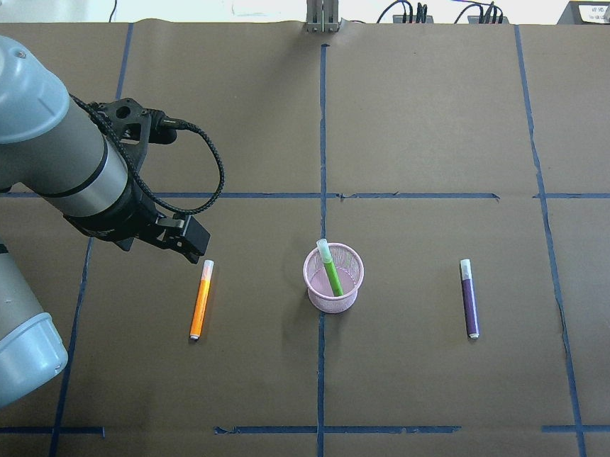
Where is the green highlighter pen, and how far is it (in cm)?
(323, 246), 75.4 cm
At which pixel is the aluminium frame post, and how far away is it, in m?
(322, 15), 0.992 m
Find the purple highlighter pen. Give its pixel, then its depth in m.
(470, 303), 0.817 m
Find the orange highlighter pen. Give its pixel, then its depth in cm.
(207, 270), 84.1 cm
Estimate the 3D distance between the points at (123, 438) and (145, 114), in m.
0.506
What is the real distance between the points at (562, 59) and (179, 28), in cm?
79.3
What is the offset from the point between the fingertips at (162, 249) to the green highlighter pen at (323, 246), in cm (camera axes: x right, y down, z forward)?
20.0, -0.6, 12.8
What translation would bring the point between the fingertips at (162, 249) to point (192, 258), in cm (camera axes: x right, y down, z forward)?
4.6, 1.1, -2.5
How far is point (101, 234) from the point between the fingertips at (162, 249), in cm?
13.8
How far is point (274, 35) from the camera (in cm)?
102.5
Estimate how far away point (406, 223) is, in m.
0.880
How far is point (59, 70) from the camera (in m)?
0.988
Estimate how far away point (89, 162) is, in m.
0.405
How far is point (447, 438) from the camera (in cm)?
75.5
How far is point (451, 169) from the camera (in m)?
0.922
